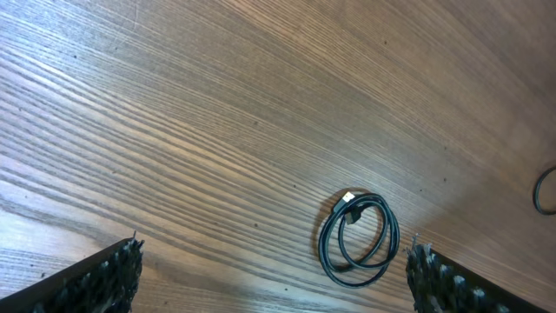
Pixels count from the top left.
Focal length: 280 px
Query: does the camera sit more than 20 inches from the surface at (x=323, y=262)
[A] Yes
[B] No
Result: B
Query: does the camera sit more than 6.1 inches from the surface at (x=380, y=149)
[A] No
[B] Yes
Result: B
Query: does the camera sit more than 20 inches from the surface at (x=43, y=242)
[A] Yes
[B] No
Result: B
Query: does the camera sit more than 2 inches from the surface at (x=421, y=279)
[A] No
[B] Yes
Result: B
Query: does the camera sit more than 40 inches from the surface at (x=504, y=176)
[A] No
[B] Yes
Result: A
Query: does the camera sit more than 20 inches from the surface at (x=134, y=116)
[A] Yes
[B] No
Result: B
